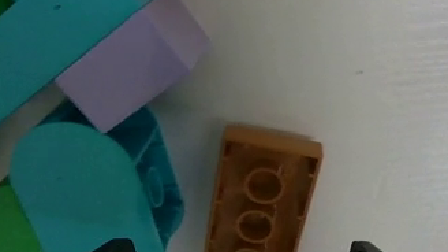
To be level with the legos at 23,48, the gripper must still advance 0.031 metres.
The sideways correction needed to align the end effector with the legos at 23,48 is 0.053 metres left.
